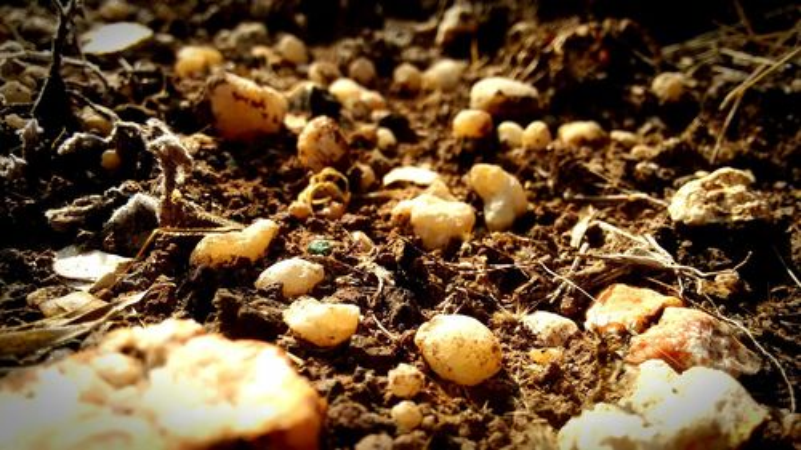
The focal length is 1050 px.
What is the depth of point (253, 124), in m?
0.274
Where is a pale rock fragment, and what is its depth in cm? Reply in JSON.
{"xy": [692, 343], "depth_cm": 21.4}
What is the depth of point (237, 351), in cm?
19.8
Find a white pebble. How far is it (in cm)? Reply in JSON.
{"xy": [718, 199], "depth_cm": 24.8}
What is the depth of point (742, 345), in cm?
22.0
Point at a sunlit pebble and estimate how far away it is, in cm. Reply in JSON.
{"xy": [196, 60], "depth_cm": 31.1}
